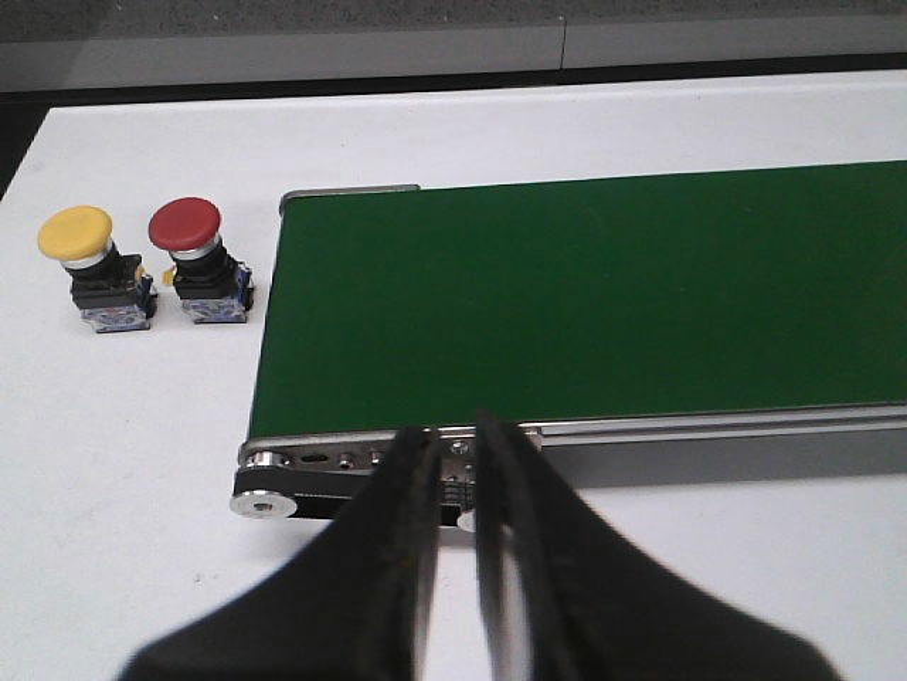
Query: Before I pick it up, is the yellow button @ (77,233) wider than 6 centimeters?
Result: no
